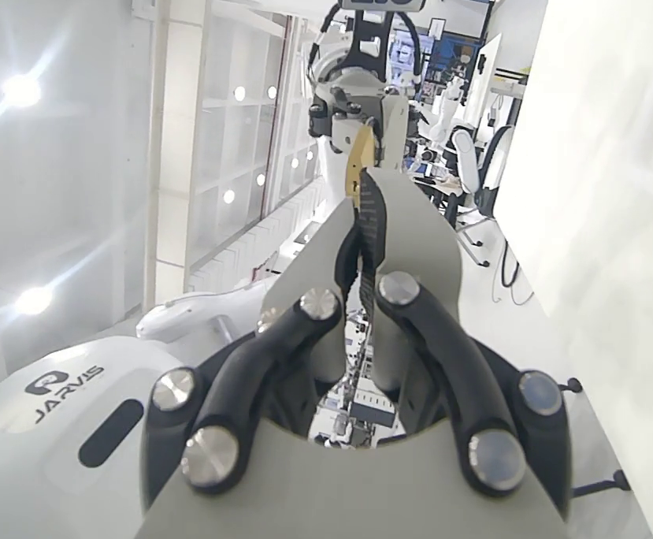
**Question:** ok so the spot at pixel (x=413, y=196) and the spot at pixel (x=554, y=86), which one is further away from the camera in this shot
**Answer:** the spot at pixel (x=554, y=86)

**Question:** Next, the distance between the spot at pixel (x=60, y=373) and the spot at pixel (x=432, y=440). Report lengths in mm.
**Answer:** about 433 millimetres

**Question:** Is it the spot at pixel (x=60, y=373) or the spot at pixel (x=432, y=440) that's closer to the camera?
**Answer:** the spot at pixel (x=432, y=440)

